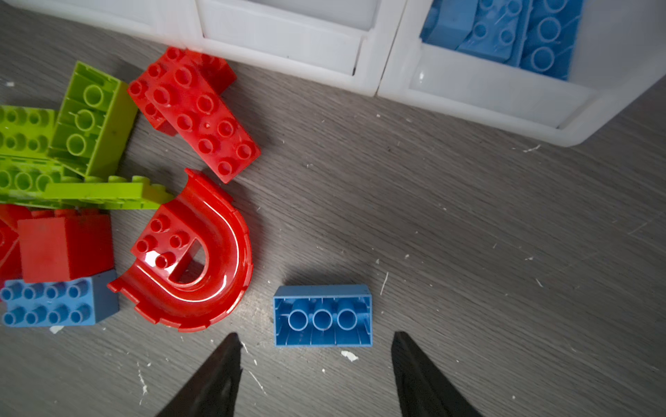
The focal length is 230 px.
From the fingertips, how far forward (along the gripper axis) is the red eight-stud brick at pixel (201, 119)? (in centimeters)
8.7
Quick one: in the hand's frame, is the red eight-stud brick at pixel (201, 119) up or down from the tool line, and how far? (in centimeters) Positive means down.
-7.0
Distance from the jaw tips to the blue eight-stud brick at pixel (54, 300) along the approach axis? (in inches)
2.3
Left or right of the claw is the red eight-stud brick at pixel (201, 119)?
left
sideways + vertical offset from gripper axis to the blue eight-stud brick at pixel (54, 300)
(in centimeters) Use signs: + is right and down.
-18.1, 3.6
